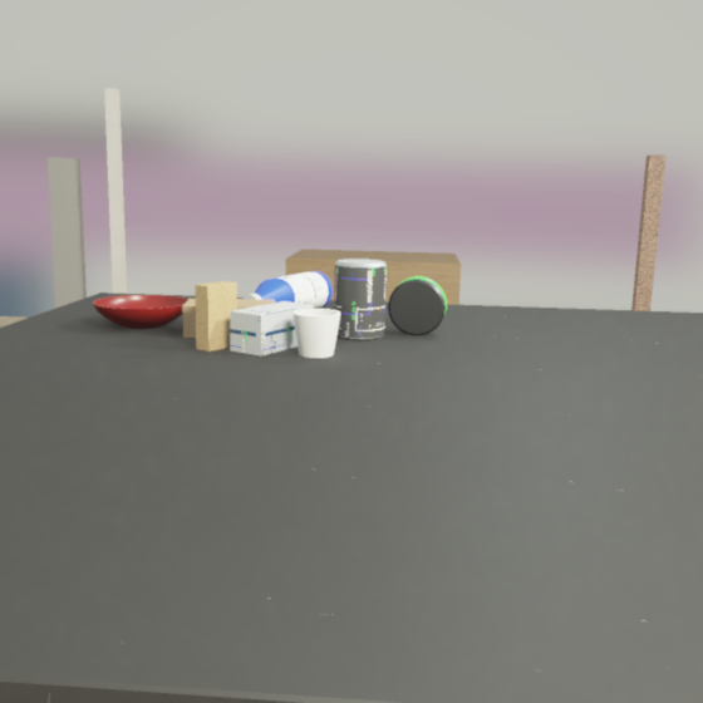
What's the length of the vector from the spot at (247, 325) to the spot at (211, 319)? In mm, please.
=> 51 millimetres.
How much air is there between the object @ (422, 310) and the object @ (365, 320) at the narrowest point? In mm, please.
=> 10 millimetres.
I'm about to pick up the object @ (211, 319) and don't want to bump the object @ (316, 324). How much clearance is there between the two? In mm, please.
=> 86 millimetres.
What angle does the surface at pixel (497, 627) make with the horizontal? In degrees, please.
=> 0 degrees.
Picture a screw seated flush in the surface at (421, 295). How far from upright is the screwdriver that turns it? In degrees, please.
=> 90 degrees.
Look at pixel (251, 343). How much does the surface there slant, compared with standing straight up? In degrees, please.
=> 0 degrees.
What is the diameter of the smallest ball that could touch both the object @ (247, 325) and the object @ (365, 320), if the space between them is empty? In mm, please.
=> 47 millimetres.
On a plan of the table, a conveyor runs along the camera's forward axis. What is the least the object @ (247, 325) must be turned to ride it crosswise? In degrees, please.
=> 57 degrees.
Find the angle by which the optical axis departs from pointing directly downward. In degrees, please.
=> 78 degrees.
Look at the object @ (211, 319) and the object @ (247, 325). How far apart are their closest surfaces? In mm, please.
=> 15 millimetres.
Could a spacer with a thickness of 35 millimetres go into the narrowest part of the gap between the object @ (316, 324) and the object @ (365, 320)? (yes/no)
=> Yes.
